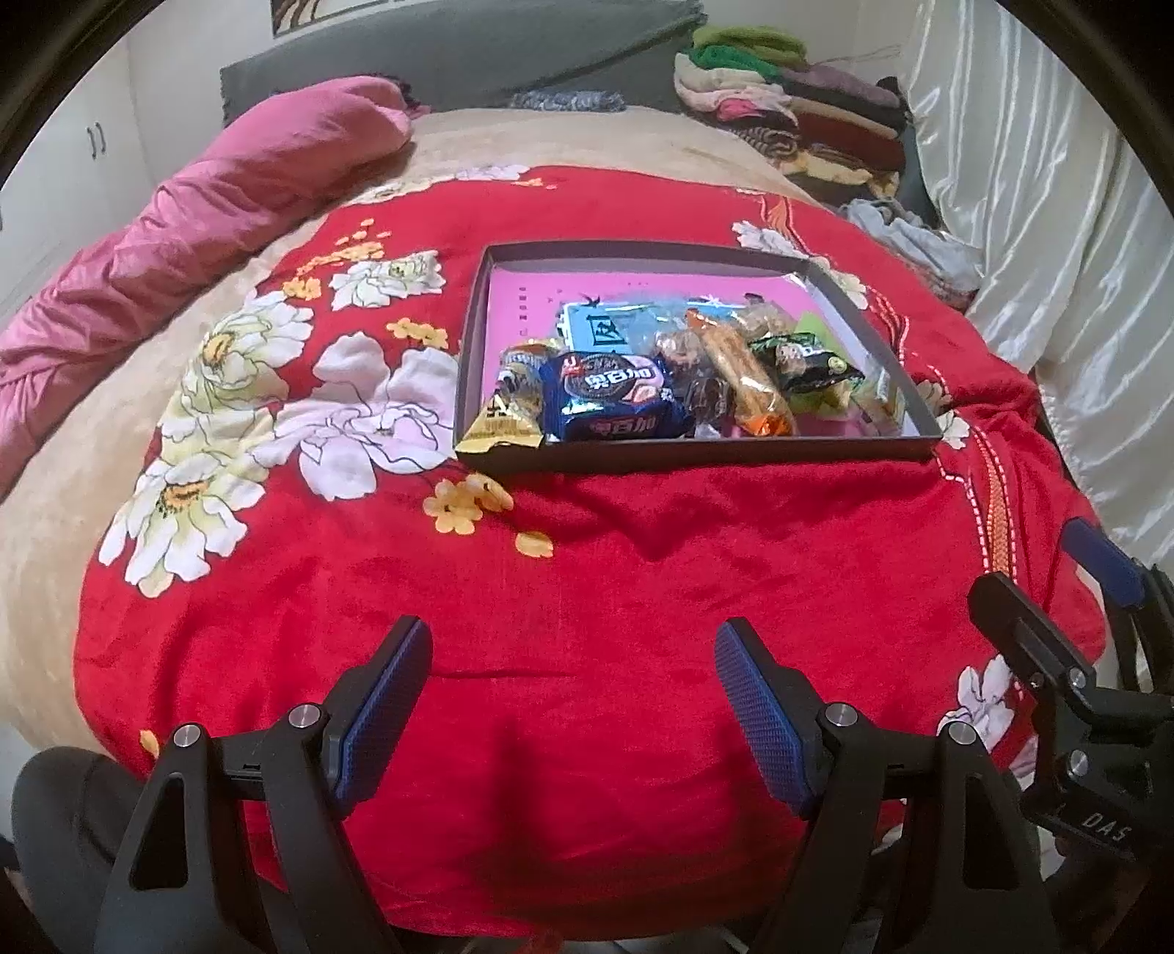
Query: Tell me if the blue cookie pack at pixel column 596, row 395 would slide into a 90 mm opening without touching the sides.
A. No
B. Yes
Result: B
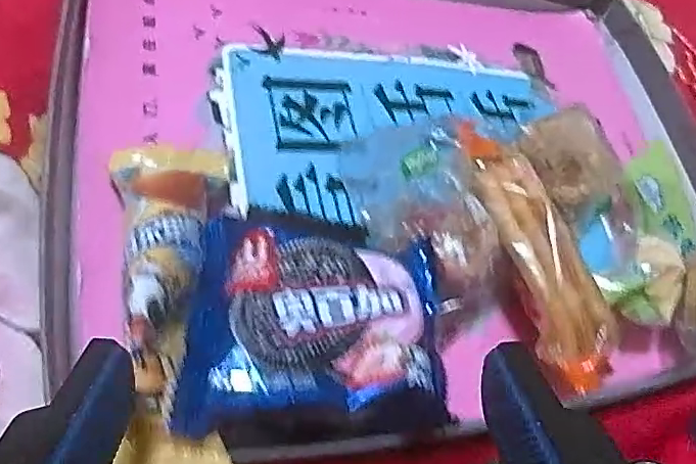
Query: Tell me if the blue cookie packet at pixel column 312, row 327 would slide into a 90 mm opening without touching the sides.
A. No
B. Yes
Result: B
